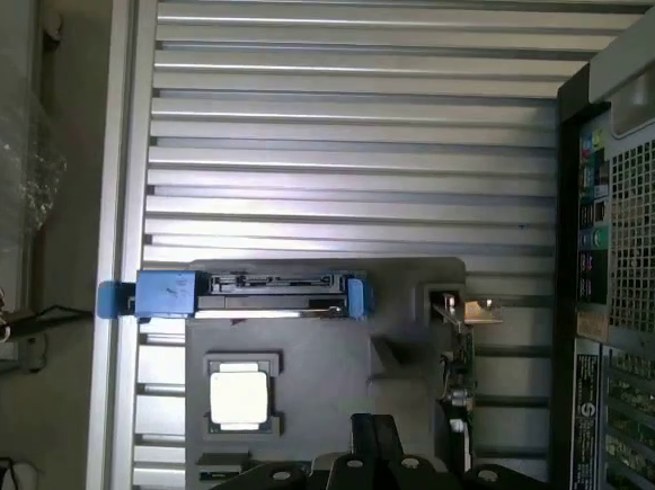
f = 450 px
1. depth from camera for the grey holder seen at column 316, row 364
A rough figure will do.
34cm.
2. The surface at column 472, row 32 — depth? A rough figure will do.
36cm.
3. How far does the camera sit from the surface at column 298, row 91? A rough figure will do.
37cm.
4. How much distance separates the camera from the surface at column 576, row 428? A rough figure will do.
32cm.
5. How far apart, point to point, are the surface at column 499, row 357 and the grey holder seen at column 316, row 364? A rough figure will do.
14cm.
